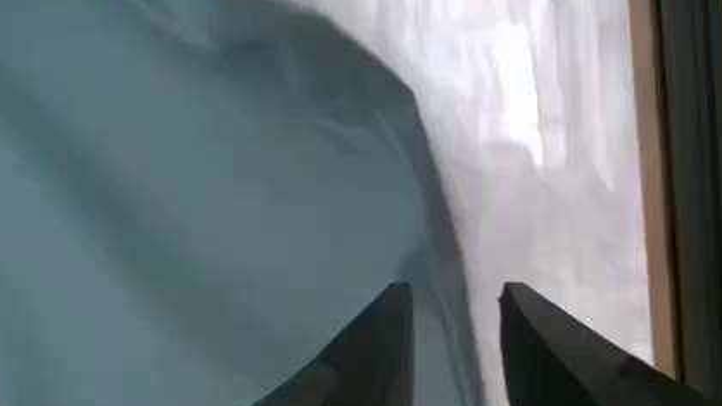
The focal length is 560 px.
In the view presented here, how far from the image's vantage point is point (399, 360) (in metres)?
0.075

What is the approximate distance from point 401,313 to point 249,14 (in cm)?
18.6

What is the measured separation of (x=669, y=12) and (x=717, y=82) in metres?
0.032

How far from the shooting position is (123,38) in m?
0.251

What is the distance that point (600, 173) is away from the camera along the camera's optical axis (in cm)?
21.9

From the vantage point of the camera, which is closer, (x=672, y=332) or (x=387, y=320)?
(x=387, y=320)

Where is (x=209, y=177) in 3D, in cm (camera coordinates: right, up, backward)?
(-6.5, 1.1, -24.7)

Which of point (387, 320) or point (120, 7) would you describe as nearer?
point (387, 320)

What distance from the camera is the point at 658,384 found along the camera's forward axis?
6.3cm

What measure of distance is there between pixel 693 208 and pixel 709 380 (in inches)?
2.68

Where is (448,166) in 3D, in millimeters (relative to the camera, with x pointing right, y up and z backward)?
(36, 15, -231)

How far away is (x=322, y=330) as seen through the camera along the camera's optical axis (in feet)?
0.785

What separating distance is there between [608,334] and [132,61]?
0.765 ft

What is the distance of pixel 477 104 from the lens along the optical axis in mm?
227

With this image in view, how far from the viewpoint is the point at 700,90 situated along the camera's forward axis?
20.0 centimetres

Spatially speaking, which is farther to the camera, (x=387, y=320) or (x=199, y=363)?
(x=199, y=363)

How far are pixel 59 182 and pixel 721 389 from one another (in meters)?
0.292

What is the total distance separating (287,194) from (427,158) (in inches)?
2.42

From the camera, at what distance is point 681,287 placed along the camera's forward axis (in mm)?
210

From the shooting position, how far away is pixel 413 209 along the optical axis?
23.3cm

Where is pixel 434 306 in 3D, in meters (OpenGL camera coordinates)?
(0.031, -0.043, -0.230)
